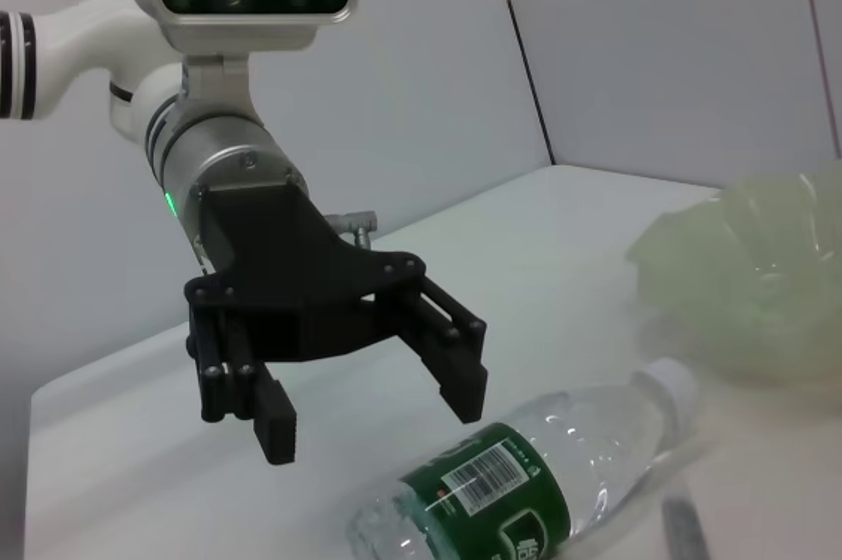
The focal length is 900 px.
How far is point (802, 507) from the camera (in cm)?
38.8
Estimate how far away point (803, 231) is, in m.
0.587
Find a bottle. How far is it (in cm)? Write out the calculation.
Position in the image: (532, 480)
Opposite edges: (495, 423), (564, 540)
Span in pixels = √((564 − 495)² + (540 − 423)²) = 136 px
True span ≈ 5.6 cm
Distance from the camera = focal length × true span / span in pixels = 900 × 5.6 / 136 = 37.1 cm
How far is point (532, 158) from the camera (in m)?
1.020
